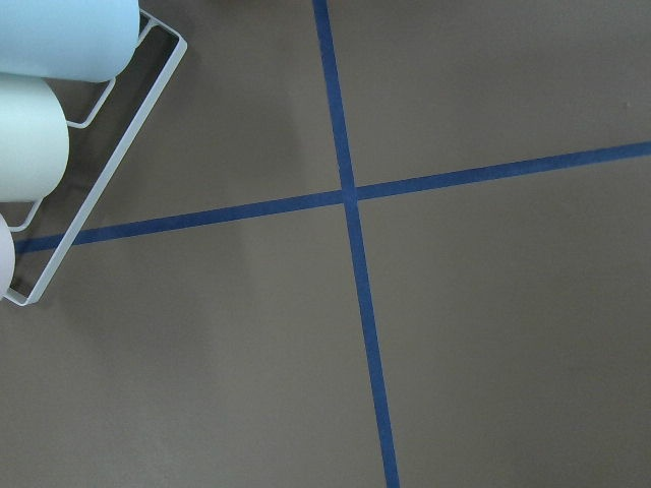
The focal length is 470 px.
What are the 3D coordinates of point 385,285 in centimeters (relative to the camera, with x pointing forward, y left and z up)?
(34.7, -4.3, -2.8)

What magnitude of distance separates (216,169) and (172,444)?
209 mm

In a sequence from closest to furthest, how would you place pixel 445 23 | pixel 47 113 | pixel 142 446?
pixel 47 113 < pixel 445 23 < pixel 142 446

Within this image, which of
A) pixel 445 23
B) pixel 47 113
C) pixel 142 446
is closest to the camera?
pixel 47 113

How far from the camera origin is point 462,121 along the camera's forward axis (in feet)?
1.113

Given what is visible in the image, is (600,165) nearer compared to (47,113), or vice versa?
(47,113)

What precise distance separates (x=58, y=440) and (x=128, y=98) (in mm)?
262

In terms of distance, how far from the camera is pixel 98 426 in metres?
0.357

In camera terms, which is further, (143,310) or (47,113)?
(143,310)

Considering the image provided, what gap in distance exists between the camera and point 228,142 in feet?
1.124

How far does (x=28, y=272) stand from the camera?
349mm

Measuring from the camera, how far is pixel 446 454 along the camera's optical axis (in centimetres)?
35.3

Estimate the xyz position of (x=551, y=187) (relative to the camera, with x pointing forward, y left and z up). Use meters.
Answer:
(0.341, -0.163, 0.043)

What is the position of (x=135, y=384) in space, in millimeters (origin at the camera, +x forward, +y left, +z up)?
(354, 142, -103)

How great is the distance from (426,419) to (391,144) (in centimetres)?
20.4

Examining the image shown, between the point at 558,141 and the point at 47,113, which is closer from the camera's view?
the point at 47,113

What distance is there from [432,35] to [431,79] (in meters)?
0.031

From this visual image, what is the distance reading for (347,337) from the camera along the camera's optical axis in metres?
0.350

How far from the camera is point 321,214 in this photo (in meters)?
0.345

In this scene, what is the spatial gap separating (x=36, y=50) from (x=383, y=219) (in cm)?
22.8

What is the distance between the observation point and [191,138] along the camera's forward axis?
1.125 feet

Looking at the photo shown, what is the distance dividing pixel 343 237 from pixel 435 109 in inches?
4.46

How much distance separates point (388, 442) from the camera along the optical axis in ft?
1.160
